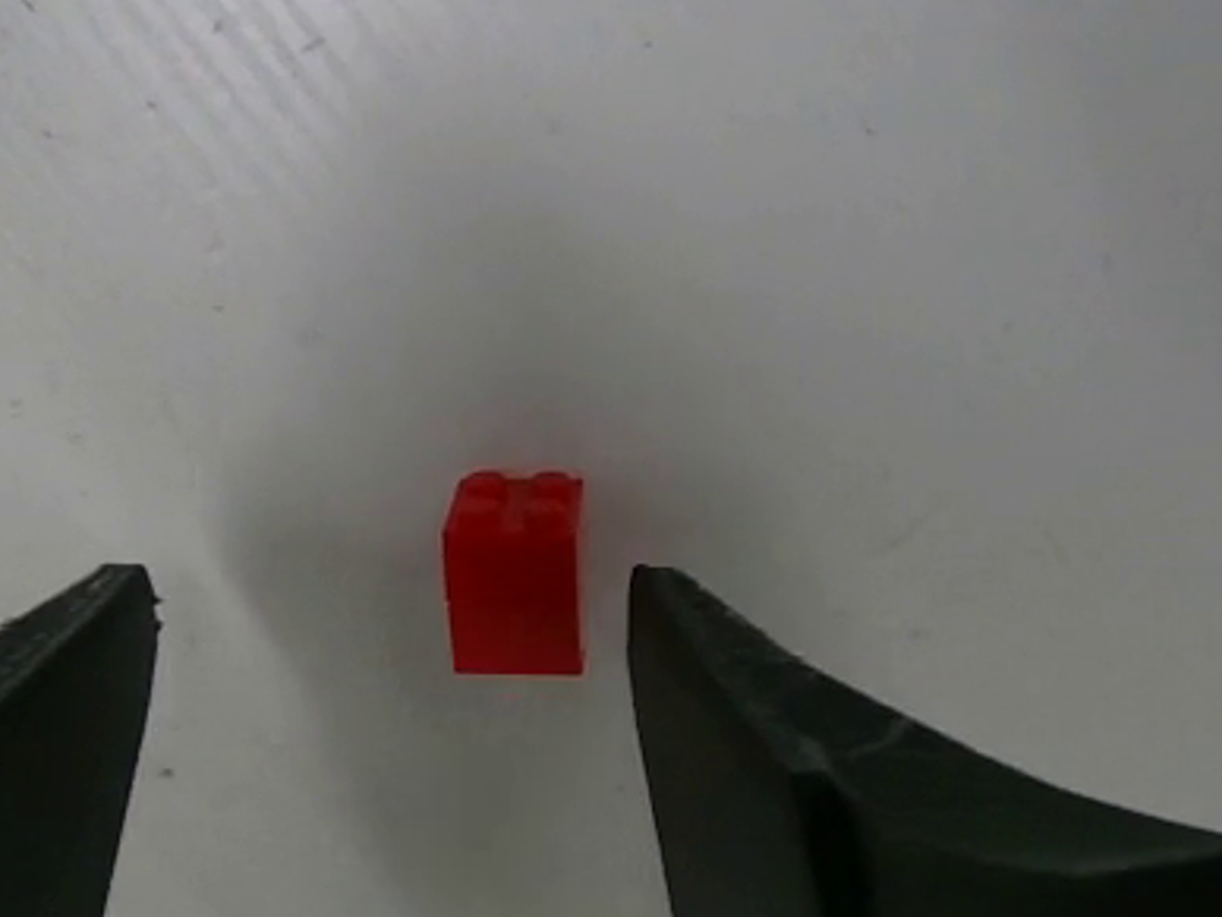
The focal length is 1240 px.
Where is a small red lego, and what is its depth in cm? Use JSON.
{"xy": [518, 527], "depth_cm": 14.6}
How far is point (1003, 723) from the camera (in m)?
0.159
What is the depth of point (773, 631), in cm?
15.9
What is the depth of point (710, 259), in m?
0.142
